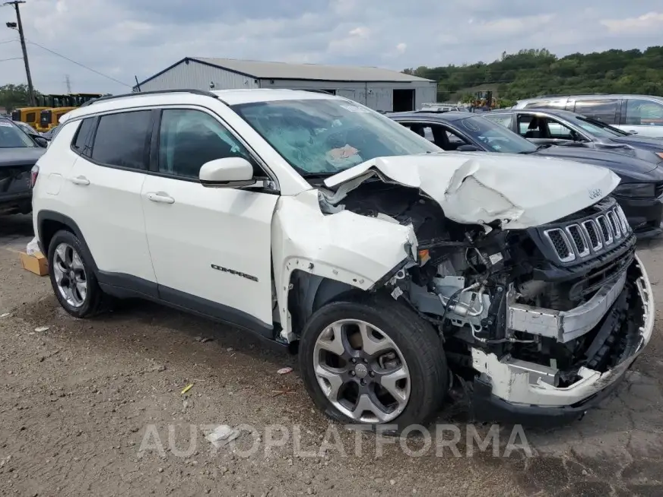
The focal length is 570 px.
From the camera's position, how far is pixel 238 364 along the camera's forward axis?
4.06 metres

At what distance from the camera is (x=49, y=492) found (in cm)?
281

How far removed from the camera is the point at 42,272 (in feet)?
20.7

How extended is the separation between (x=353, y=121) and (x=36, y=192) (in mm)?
2930

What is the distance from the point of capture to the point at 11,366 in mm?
4211

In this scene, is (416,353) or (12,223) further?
(12,223)

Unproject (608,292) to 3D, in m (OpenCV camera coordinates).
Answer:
(1.40, 0.22, 2.87)

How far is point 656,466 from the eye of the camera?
2759 mm

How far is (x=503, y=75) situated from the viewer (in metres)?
61.8

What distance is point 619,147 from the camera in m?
7.75

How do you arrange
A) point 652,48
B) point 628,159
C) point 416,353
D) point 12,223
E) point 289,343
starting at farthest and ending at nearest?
point 652,48 → point 12,223 → point 628,159 → point 289,343 → point 416,353

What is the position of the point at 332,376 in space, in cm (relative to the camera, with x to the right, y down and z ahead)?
(1, 70, 312)

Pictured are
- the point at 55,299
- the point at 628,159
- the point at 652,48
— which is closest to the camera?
the point at 55,299

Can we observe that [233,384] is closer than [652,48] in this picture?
Yes

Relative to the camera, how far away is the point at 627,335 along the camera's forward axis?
3.14 m

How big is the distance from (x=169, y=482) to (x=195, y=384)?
999mm

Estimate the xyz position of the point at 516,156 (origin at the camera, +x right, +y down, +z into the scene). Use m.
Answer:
(1.14, -0.57, 3.50)

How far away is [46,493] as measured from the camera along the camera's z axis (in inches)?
111

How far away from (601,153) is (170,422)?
601cm

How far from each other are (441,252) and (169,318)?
2.96 m

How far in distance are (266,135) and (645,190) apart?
4.70m

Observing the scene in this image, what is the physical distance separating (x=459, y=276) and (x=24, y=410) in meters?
2.80

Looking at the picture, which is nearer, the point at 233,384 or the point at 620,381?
the point at 620,381
